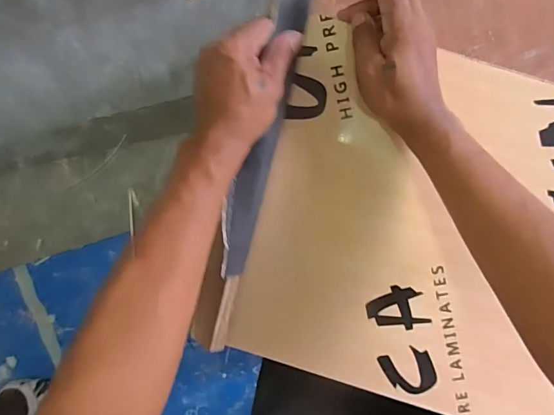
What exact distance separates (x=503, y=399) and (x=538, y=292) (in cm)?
22.7

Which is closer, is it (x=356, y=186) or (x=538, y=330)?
(x=538, y=330)

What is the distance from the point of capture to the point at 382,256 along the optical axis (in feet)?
1.458

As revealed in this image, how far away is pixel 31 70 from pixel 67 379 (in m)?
1.231

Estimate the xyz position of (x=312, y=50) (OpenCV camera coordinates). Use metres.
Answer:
(0.036, -0.159, 0.408)

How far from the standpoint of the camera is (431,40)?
344mm

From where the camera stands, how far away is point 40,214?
1.351m

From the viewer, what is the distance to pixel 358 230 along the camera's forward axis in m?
0.445

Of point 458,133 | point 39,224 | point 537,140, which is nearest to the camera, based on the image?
point 458,133

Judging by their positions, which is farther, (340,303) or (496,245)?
(340,303)

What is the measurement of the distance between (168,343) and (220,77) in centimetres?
21.9

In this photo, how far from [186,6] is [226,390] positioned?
1.216 meters

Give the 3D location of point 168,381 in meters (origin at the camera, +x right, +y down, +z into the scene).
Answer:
(-0.084, 0.134, 0.336)

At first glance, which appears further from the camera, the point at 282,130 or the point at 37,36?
the point at 37,36

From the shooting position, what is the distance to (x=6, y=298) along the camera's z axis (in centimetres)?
146.9

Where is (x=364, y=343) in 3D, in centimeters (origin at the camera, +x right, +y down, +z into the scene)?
(9.4, 14.5, 45.5)

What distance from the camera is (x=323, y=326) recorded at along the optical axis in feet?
1.474

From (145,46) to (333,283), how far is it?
1.059 meters

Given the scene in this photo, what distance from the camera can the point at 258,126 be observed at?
1.212 ft

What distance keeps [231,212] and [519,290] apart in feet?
0.822

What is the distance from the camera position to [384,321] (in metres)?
0.452

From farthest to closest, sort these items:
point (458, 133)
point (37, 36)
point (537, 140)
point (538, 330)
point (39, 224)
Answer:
point (39, 224) > point (37, 36) > point (537, 140) > point (458, 133) > point (538, 330)

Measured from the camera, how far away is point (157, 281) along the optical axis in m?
0.328
